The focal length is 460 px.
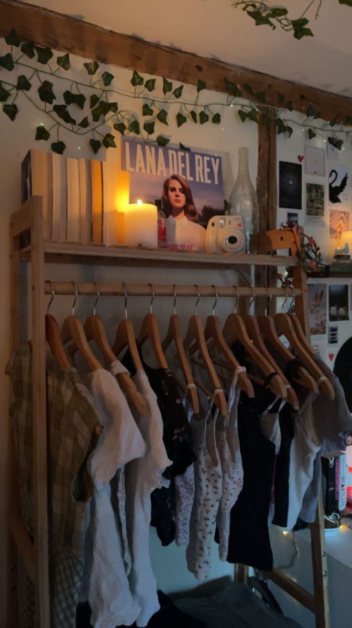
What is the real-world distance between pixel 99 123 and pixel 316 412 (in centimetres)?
117

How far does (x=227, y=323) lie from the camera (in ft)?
4.84

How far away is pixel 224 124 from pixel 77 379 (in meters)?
1.19

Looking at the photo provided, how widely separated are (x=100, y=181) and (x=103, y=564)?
1.02 metres

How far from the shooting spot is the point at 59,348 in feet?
3.85

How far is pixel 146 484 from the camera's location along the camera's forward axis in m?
1.11

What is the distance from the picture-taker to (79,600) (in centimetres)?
111

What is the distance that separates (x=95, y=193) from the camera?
1361 millimetres

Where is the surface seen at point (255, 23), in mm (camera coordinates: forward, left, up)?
(1411, -243, 888)

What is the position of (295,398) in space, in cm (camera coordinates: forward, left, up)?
(130, -34, -24)

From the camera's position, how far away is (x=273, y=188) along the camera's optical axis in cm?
186

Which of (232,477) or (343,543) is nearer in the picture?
(232,477)

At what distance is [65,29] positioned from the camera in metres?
1.46

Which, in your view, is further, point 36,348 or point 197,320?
point 197,320

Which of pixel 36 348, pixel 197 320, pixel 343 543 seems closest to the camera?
pixel 36 348

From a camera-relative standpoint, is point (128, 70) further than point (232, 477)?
Yes

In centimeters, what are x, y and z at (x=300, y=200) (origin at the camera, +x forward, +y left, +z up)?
(194, -52, 48)

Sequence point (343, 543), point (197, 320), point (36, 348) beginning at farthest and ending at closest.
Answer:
point (343, 543) > point (197, 320) > point (36, 348)

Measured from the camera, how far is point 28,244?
133cm

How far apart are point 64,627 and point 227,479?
1.73ft

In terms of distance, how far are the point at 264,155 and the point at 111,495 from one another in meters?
1.40

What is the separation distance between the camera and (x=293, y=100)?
191 centimetres

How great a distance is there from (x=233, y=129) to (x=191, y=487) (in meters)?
1.32
